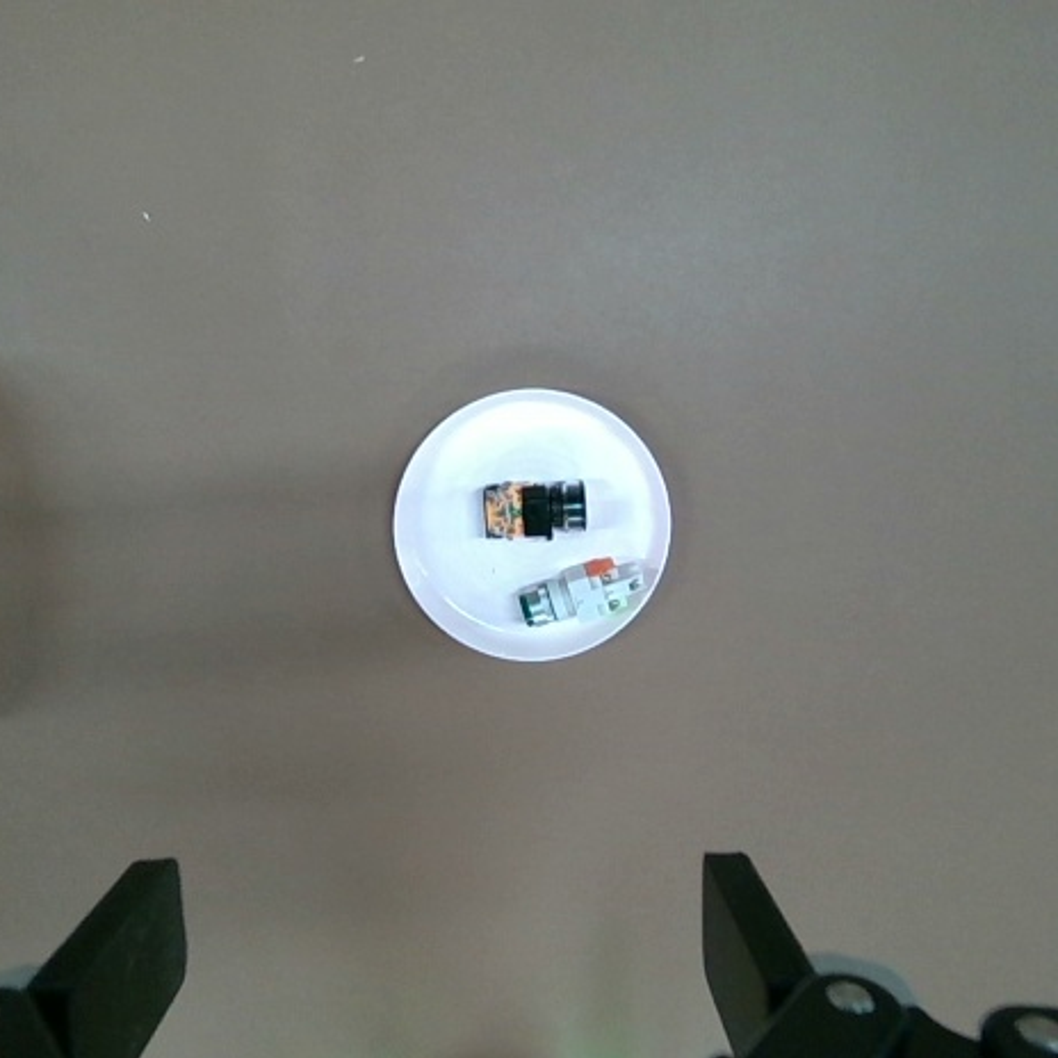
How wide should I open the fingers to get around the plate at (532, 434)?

Best guess: 18.6 centimeters.

